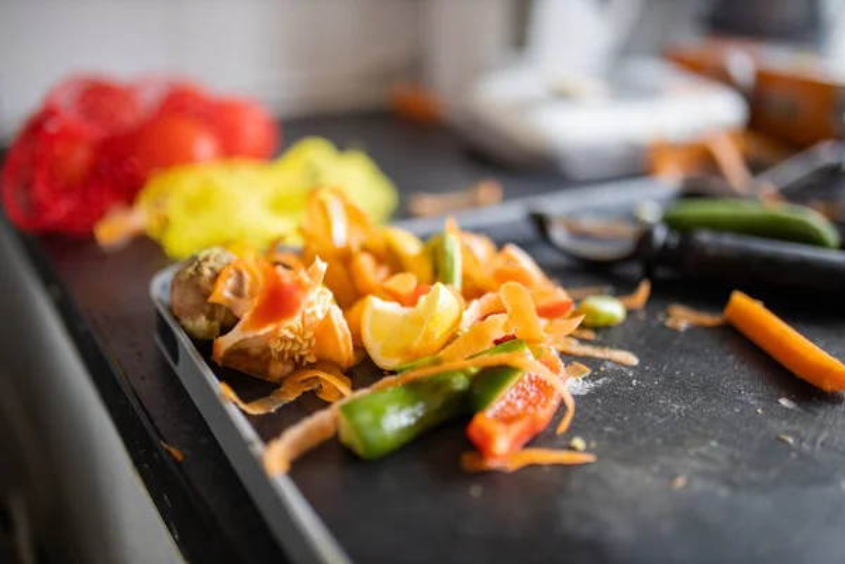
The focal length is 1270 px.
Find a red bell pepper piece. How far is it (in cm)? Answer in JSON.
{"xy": [516, 416], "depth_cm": 57.8}
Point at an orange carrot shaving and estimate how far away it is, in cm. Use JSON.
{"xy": [524, 460], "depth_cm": 56.1}
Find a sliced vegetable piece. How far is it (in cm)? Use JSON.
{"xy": [409, 408], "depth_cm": 57.1}
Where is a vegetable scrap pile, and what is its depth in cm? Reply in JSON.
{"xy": [403, 325], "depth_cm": 62.4}
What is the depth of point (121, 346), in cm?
69.0
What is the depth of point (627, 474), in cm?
56.1
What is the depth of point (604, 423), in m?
0.595
